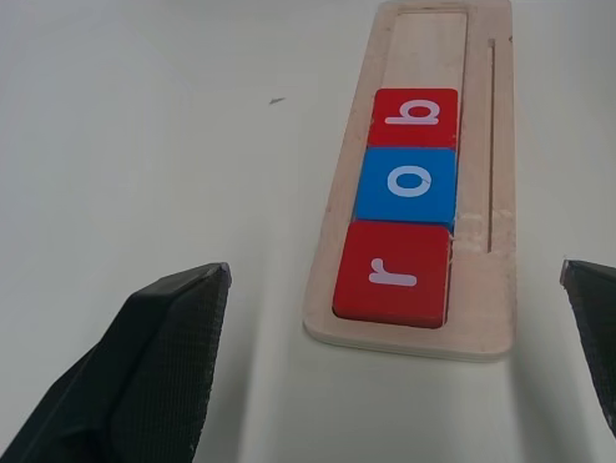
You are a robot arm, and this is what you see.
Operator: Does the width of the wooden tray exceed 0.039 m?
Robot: yes
